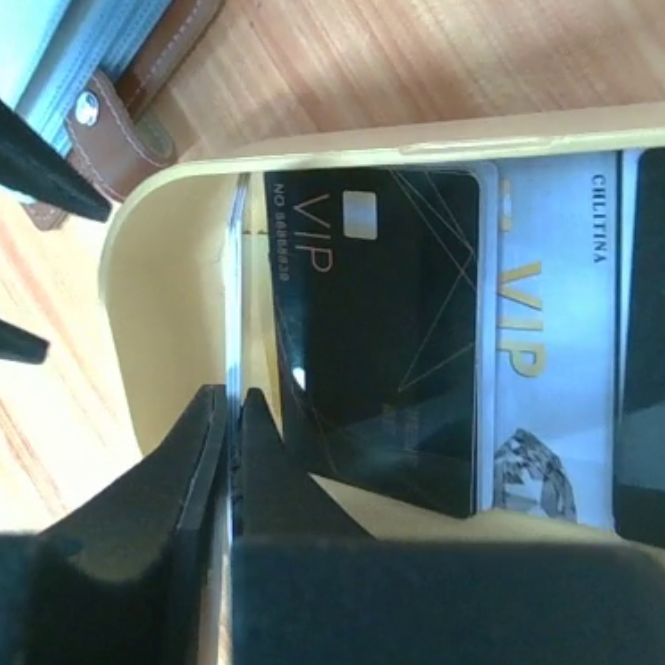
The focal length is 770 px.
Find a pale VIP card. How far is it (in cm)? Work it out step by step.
Location: (546, 451)
Opposite edges: (483, 337), (615, 340)
Size in the image = sqrt((615 - 483)^2 + (340 - 337)^2) = 132 px
True size: about 2.7 cm
Distance from the camera = focal length * true size / size in the image = 770 * 2.7 / 132 = 15.8 cm
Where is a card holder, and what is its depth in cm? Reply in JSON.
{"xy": [120, 147], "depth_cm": 20.5}
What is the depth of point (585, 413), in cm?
16.6
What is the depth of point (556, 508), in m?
0.178
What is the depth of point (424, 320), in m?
0.176
